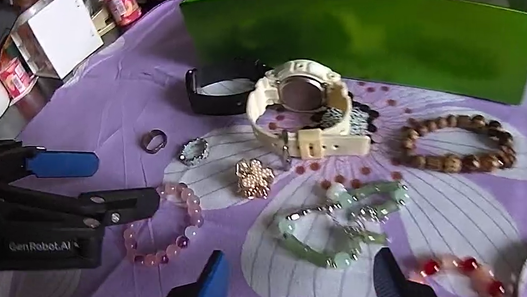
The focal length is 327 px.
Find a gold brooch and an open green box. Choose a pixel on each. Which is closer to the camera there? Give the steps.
Gold brooch: at (255, 176), depth ≈ 18.2 cm
Open green box: at (359, 40), depth ≈ 21.2 cm
Depths: 18.2 < 21.2
Closer to the camera: gold brooch
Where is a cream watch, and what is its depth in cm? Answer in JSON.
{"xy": [306, 114], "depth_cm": 22.7}
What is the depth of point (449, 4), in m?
0.165
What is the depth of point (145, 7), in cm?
52.4
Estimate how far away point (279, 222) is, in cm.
17.4
